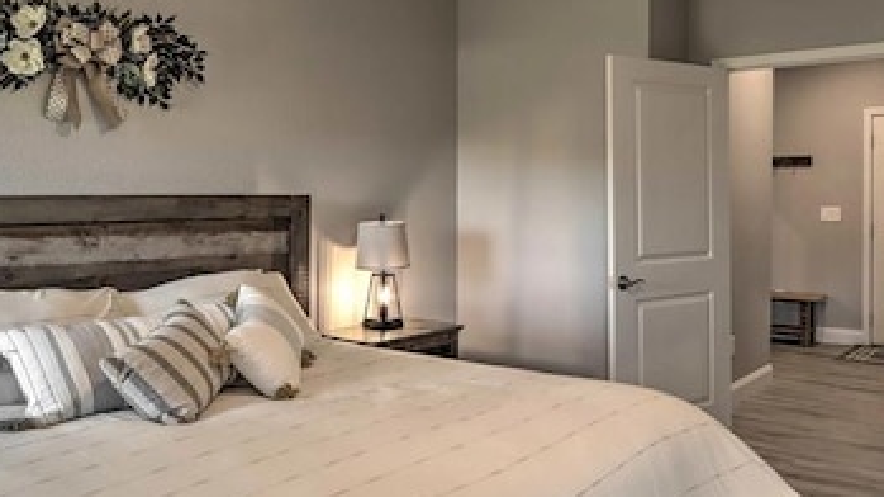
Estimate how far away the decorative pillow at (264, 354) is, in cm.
260.0
